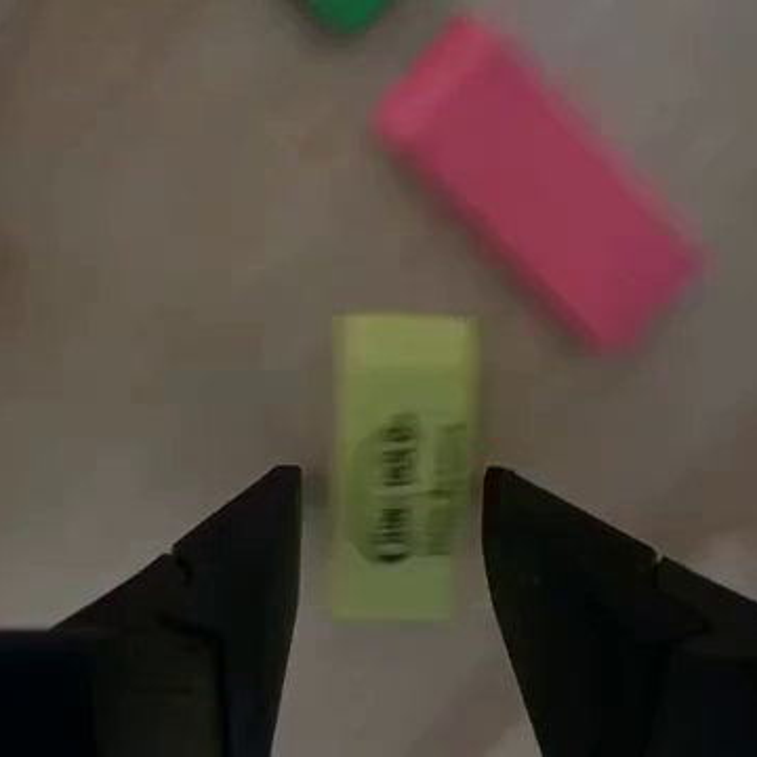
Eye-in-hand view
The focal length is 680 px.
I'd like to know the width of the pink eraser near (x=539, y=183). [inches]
around 0.9 in

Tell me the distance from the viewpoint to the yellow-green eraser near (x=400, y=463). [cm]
around 11.1 cm

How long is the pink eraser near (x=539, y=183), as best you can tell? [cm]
around 5.3 cm

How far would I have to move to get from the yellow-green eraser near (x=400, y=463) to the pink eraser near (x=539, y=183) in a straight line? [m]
around 0.048 m

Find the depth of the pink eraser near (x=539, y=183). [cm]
around 9.9 cm

